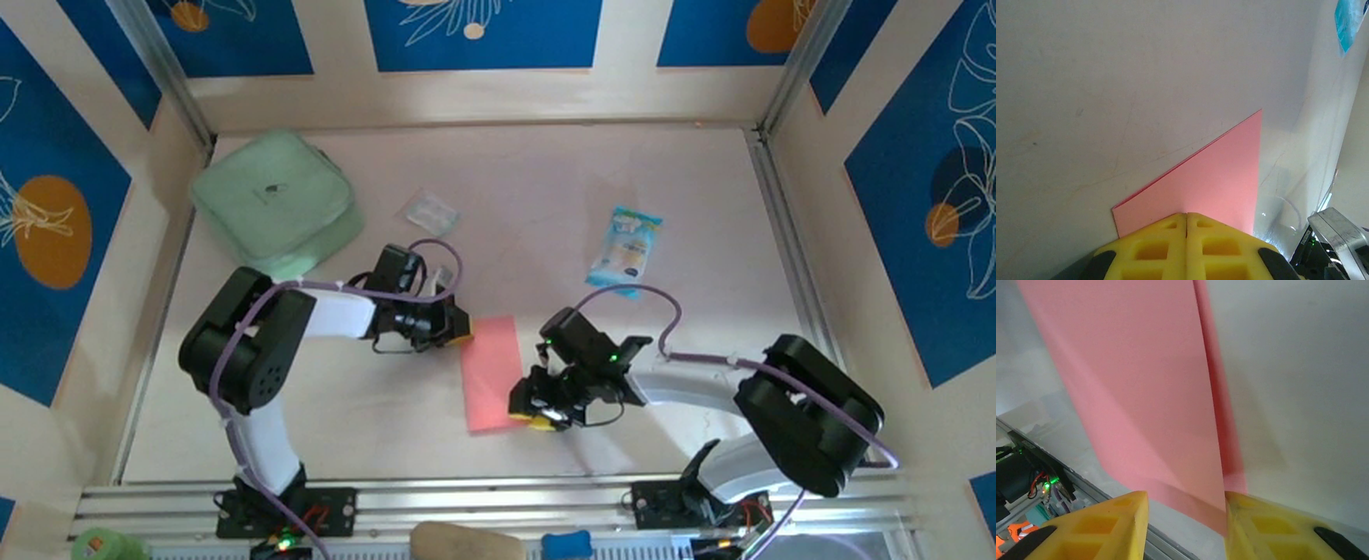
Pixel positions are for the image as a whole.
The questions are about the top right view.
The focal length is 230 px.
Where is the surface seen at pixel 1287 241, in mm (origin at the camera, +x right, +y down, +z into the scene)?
(143, 138, 309)

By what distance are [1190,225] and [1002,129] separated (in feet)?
0.199

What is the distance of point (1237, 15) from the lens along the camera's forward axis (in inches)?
3.47

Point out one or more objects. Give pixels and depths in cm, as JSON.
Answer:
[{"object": "paper", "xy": [1211, 174], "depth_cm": 10.4}]

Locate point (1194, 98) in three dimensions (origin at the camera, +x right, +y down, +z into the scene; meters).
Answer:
(0.004, -0.015, 0.081)

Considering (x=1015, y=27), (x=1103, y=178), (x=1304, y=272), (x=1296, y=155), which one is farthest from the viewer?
(x=1304, y=272)

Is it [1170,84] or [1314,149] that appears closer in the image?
[1170,84]

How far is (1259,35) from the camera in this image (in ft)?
0.347

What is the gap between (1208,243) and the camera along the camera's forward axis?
72 millimetres

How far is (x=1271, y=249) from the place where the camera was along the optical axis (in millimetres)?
64

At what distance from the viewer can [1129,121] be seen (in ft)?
0.206

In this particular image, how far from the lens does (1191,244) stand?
6.7cm

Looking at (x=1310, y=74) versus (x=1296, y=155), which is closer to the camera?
(x=1310, y=74)

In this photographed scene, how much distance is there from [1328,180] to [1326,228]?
0.368 m

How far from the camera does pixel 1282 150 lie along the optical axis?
0.179 metres

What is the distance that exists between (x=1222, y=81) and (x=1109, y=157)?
0.055 meters

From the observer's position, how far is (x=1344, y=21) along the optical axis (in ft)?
0.726

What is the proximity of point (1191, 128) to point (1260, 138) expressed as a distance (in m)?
0.070
